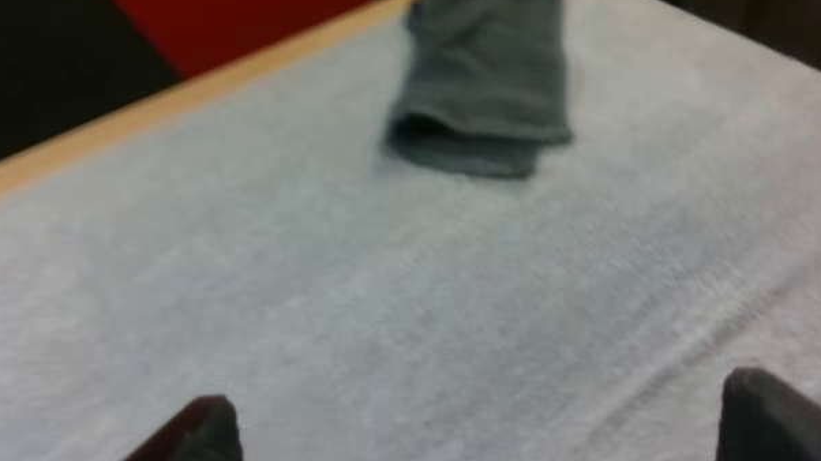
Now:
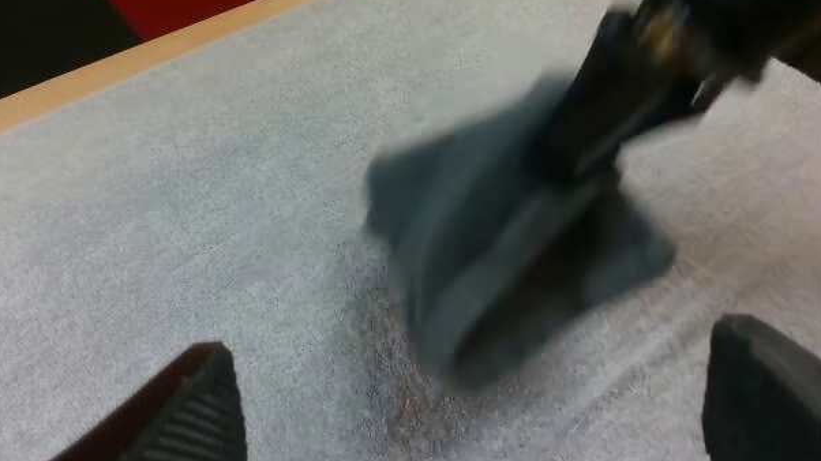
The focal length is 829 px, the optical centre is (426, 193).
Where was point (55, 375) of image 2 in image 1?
[106, 391]
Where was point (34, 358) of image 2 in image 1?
[87, 376]
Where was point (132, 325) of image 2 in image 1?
[179, 342]
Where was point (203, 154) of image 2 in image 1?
[243, 182]
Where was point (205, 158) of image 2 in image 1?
[245, 186]
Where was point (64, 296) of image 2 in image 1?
[115, 318]
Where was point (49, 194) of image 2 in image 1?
[101, 225]
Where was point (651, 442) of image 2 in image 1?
[688, 440]
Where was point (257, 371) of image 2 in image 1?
[296, 382]
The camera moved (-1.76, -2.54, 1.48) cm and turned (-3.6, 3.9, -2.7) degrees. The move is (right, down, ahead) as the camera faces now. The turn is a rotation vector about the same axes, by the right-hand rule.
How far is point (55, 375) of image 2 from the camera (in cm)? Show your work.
Match in image 1: (106, 391)
Lens distortion: small
Without the rotation = (106, 391) rotated by (3.6, -3.9, 2.7) degrees = (36, 325)
Parallax in y = 325 - 375 = -50 px
Pixels from centre = 325 - 193 = 132 px
Depth = (focal length · move down - pixels from centre · move ahead) / parallax = (829 · (-2.54) - 132 · 1.48) / (-50) = (-2105.66 - 195.36) / (-50) = -2301.02 / (-50) = 46.0 cm
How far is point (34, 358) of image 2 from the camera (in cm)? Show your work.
Match in image 1: (87, 376)
Lens distortion: small
Without the rotation = (87, 376) rotated by (3.6, -3.9, 2.7) degrees = (16, 309)
Parallax in y = 309 - 358 = -49 px
Pixels from centre = 309 - 193 = 116 px
Depth = (focal length · move down - pixels from centre · move ahead) / parallax = (829 · (-2.54) - 116 · 1.48) / (-49) = (-2105.66 - 171.68) / (-49) = -2277.34 / (-49) = 46.5 cm
